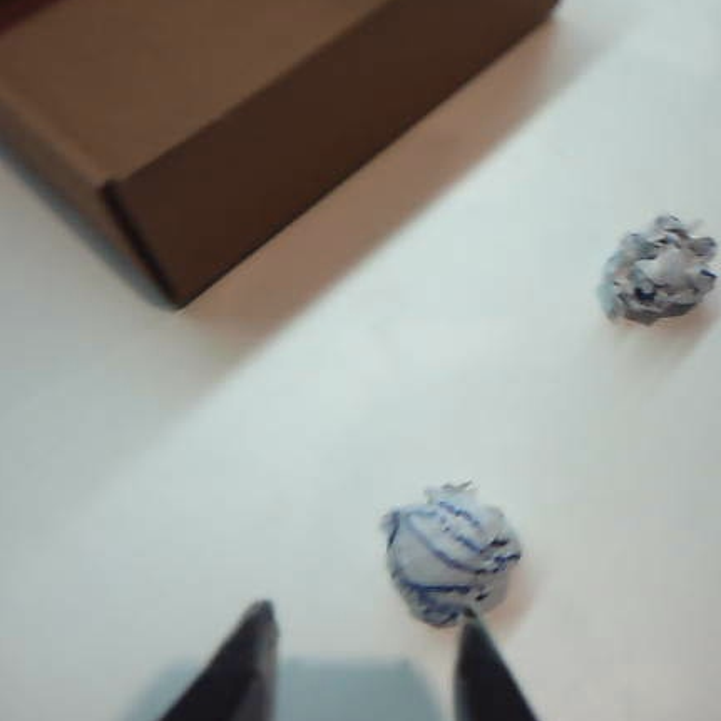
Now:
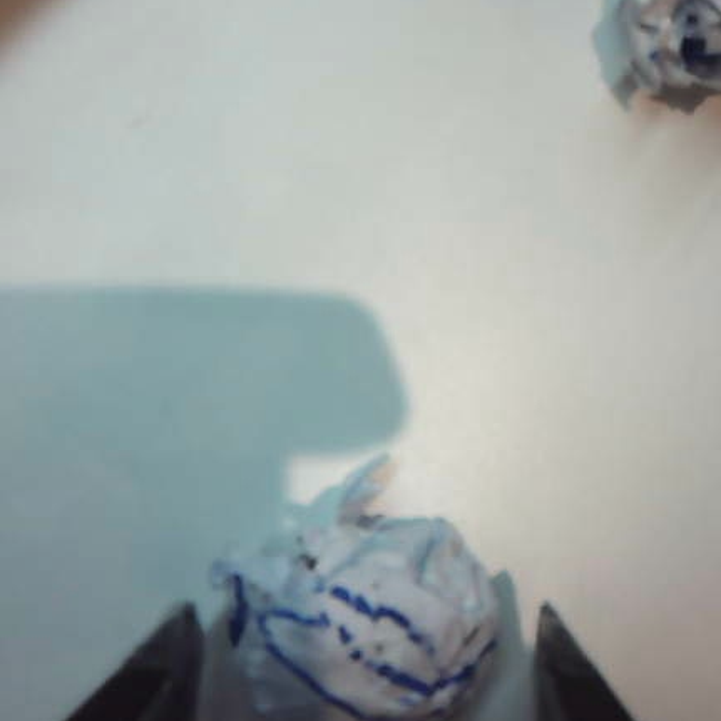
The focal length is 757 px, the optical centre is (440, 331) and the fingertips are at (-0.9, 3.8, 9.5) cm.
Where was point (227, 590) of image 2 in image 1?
[388, 526]
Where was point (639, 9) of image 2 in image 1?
[611, 275]
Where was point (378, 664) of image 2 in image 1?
[457, 535]
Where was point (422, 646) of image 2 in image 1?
[477, 528]
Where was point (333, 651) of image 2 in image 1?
[437, 527]
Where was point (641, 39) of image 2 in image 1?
[615, 289]
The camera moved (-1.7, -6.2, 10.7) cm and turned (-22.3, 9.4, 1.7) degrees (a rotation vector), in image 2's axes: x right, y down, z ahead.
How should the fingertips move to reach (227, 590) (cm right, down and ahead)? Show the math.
Same point in image 1: (388, 526)
Lens distortion: small
Corrected for the turn = (388, 526) rotated by (22.3, -9.4, -1.7) degrees = (263, 230)
Parallax in y = 230 - 590 = -360 px
Pixels from centre = 230 - 331 = -101 px
Depth = (focal length · move down - pixels from centre · move ahead) / parallax = (757 · (-6.2) - (-101) · 10.7) / (-360) = (-4693.4 - (-1080.7)) / (-360) = -3612.7 / (-360) = 10.0 cm
Right of the camera = (x - centre x) · depth / focal length = (227 - 440) · 10.0 / 757 = -2.8 cm
Down from the camera = (y - centre y) · depth / focal length = (590 - 331) · 10.0 / 757 = 3.4 cm
Offset = (right, down, depth) - fingertips = (-2.8, 3.4, 10.0) - (-0.9, 3.8, 9.5) = (-1.9, -0.4, 0.5) cm
Between the fingers? maybe
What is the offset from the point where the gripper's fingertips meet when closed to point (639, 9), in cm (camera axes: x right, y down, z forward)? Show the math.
Same point in image 1: (611, 275)
Lens distortion: small
Corrected for the turn = (611, 275) rotated by (22.3, -9.4, -1.7) degrees = (488, -46)
Parallax in x = 488 - 639 = -151 px
Pixels from centre = 488 - 440 = 48 px
Depth = (focal length · move right - pixels from centre · move ahead) / parallax = (757 · (-1.7) - 48 · 10.7) / (-151) = (-1286.9 - 513.6) / (-151) = -1800.5 / (-151) = 11.9 cm
Right of the camera = (x - centre x) · depth / focal length = (639 - 440) · 11.9 / 757 = 3.1 cm
Down from the camera = (y - centre y) · depth / focal length = (9 - 331) · 11.9 / 757 = -5.1 cm
Offset = (right, down, depth) - fingertips = (3.1, -5.1, 11.9) - (-0.9, 3.8, 9.5) = (4.0, -8.9, 2.4) cm
Between the fingers? no
